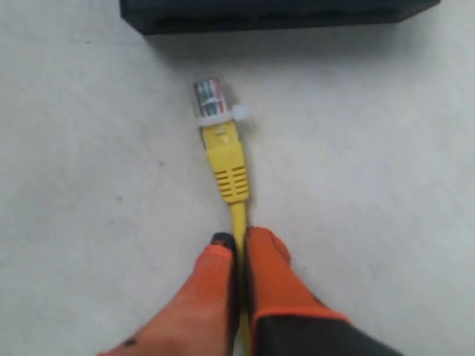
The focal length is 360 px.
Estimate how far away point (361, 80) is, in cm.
11.5
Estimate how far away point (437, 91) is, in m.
0.12
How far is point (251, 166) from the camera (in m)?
0.12
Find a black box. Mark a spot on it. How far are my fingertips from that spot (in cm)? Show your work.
Where the fingertips would meet: pixel (241, 265), depth ≈ 12.0 cm
Black box: pixel (151, 16), depth ≈ 9.1 cm
Forward = object depth - fingertip depth = 9.1 - 12.0 = -2.9 cm
Right of the fingertips ≈ -2.3 cm
Down from the fingertips ≈ -7.0 cm
Total distance = √(forward² + right² + down²) = √((-2.9)² + (-2.3)² + (-7.0)²) = 7.9 cm
